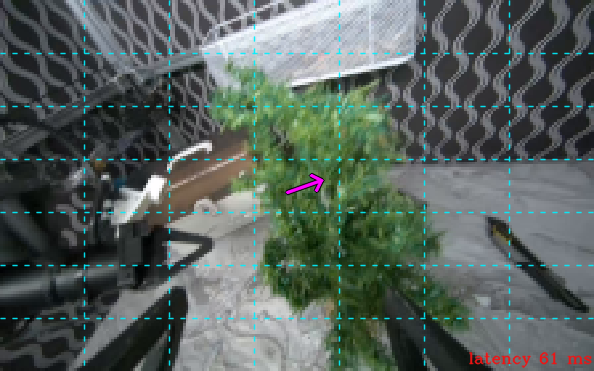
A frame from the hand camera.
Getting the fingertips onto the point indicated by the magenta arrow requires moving 1.0 inches to the right, 0.5 inches up and 3.5 inches forward.
